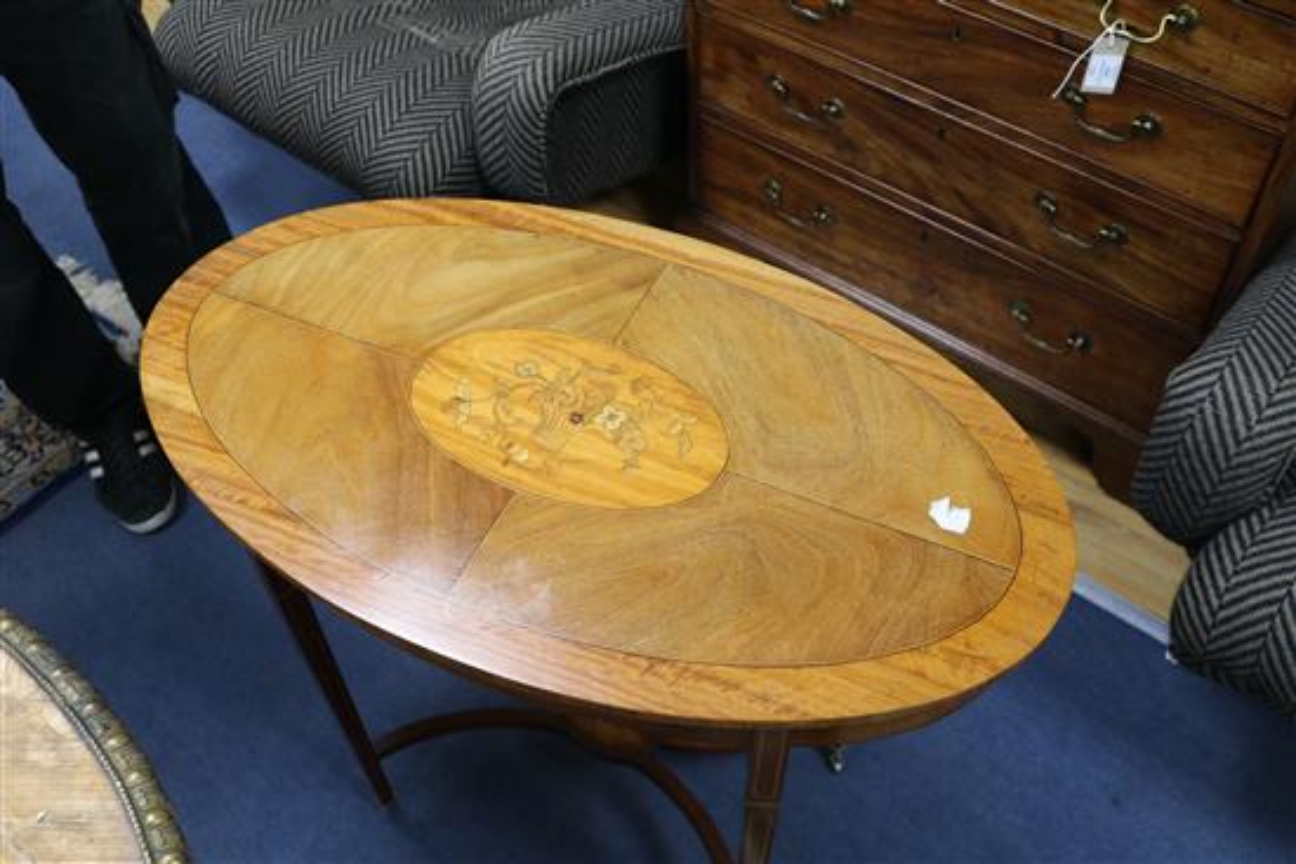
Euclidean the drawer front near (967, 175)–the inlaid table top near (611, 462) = 0.86 meters
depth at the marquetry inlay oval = 1.80 meters
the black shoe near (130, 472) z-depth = 2.51 meters
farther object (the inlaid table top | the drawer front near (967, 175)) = The drawer front
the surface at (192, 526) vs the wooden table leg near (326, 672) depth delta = 0.56 meters
